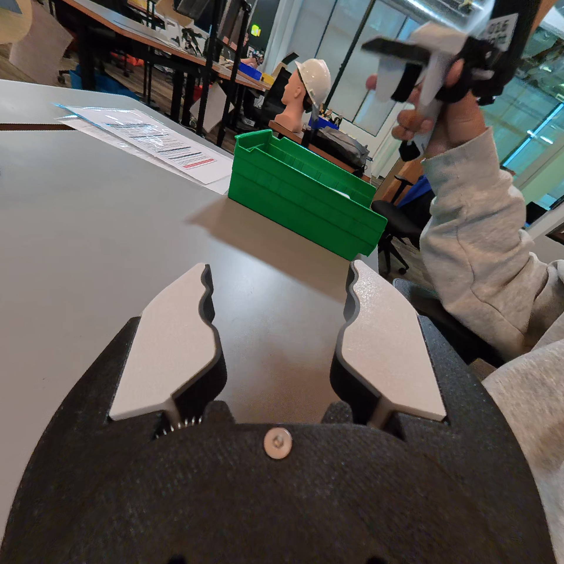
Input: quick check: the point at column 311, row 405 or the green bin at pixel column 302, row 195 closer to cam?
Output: the point at column 311, row 405
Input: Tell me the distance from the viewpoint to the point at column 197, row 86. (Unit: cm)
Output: 317.0 cm
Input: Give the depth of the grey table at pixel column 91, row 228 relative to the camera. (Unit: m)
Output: 0.257 m
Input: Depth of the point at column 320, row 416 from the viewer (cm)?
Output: 21.1 cm
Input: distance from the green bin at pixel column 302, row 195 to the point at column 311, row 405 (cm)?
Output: 31.6 cm
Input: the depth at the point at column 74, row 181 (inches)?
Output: 11.8 in
